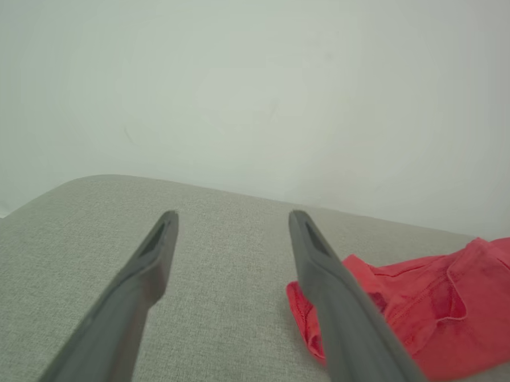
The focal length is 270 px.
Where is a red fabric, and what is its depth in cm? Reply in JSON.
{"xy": [464, 301], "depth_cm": 21.8}
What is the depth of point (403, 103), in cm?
53.2
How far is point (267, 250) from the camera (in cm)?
31.9
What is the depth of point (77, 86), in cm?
58.3
